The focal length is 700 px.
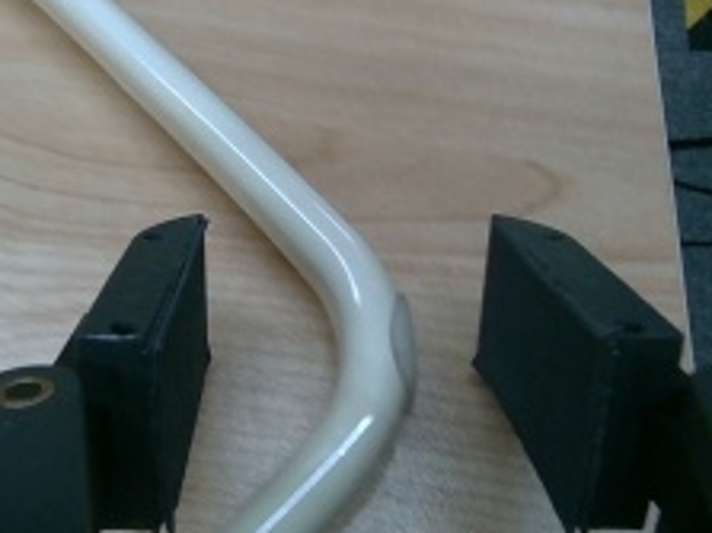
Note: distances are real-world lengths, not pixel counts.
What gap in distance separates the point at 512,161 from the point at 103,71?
0.275 feet

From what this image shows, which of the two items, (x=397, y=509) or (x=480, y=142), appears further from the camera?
(x=480, y=142)

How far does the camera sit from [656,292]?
12.4 centimetres

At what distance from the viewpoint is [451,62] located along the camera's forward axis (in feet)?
0.478

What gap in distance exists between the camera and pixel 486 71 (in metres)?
0.145

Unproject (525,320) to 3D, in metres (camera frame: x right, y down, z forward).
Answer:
(0.020, 0.006, 0.086)

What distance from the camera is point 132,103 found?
0.133m

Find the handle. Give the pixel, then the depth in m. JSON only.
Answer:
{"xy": [253, 164], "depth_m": 0.102}

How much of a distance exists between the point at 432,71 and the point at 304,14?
1.23 inches

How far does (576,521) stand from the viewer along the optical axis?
0.252 ft

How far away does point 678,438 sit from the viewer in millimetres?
71

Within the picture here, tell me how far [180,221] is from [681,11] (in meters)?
1.128

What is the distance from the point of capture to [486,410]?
0.368ft

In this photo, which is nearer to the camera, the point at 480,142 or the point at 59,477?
the point at 59,477

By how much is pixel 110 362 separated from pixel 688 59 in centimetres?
108.7

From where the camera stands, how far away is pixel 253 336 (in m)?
0.114

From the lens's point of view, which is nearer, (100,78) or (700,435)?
(700,435)

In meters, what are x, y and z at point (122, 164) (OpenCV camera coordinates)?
(-0.044, -0.019, 0.126)
